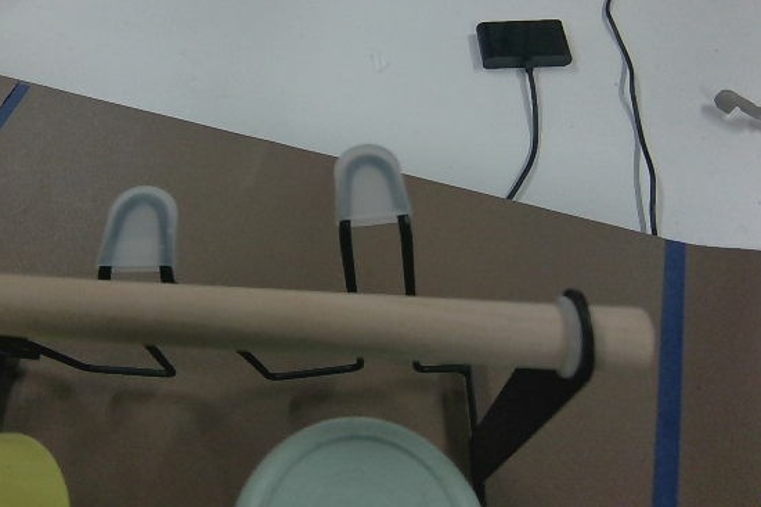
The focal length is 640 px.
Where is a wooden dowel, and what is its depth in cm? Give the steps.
Position in the image: (40, 306)
Endpoints: (224, 348), (228, 288)
Apparent size = √((228 - 224)² + (348 - 288)²) = 60 px
Real size ≈ 1.3 cm
Distance = focal length · real size / apparent size = 640 · 1.3 / 60 = 13.9 cm
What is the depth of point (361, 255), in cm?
34.2
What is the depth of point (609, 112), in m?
0.517
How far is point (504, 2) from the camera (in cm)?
59.0
